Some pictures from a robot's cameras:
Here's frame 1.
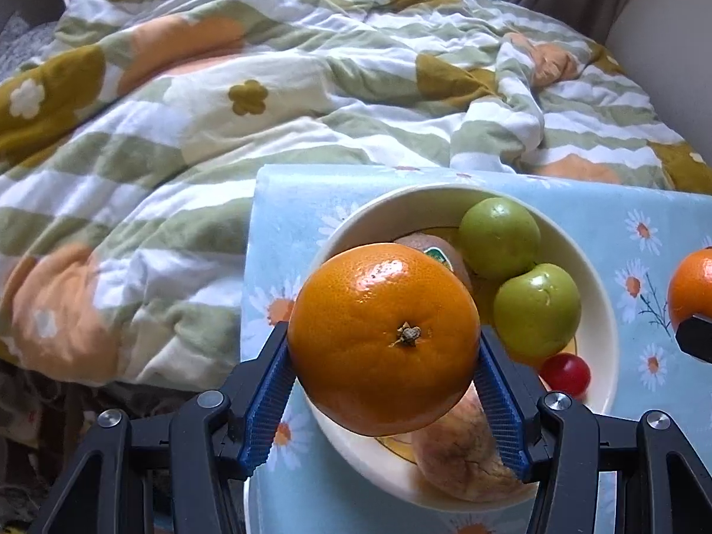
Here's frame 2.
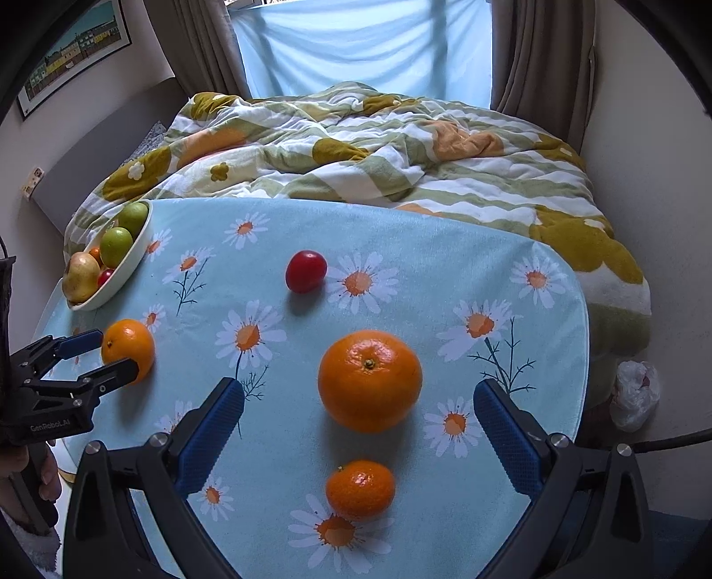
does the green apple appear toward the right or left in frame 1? right
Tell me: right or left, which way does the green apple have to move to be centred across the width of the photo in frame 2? right
